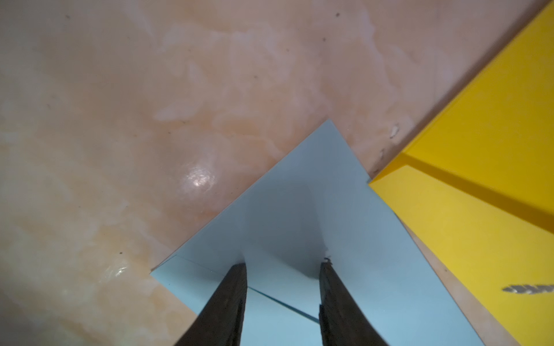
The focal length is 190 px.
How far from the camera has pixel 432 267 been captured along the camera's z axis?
101mm

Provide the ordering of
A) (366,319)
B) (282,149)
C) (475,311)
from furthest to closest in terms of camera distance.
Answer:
(475,311), (282,149), (366,319)

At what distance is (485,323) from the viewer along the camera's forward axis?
112mm

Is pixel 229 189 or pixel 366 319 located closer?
pixel 366 319

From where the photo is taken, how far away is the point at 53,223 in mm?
86

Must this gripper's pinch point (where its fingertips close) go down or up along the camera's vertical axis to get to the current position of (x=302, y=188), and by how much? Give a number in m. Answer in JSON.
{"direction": "up", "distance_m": 0.041}

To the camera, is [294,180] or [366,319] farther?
[294,180]

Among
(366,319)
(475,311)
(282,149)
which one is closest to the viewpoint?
(366,319)

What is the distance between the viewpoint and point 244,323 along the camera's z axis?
10.2 centimetres

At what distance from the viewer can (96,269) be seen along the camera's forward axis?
9.2 centimetres

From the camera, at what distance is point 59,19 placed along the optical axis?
6.8 cm

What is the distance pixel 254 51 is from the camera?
73mm

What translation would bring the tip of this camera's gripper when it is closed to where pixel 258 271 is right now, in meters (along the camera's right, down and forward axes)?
(-0.011, -0.002, 0.000)

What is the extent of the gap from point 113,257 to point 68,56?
0.08 m

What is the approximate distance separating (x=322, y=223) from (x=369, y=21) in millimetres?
80

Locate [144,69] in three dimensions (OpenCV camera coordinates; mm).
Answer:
(-51, -34, 73)

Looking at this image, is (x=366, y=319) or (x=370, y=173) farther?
(x=370, y=173)

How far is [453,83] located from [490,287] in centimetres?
10.3

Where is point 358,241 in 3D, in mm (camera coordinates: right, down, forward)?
(39, 35, 95)

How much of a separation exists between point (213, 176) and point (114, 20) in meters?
0.06

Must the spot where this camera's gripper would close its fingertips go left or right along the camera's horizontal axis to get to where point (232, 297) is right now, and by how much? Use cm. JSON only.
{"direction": "left", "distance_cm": 1.8}

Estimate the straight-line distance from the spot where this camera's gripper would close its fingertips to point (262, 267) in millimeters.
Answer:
9

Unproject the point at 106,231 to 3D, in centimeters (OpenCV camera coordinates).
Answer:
(-7.9, 2.8, 8.8)

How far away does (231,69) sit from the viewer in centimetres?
7.4

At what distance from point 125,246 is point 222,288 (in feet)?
0.17

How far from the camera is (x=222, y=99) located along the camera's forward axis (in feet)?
0.25

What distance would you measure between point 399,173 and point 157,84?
10.3 cm
